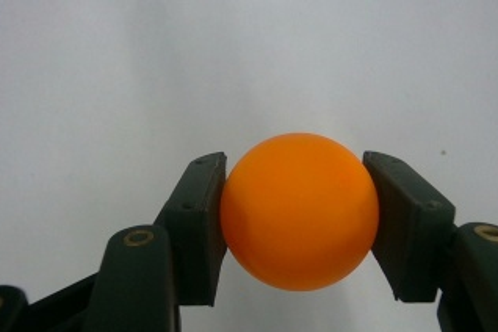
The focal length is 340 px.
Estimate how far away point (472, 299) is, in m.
0.063
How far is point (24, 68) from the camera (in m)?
0.203
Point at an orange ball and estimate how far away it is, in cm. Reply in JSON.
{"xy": [299, 207], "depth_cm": 8.6}
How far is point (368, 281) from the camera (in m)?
0.174
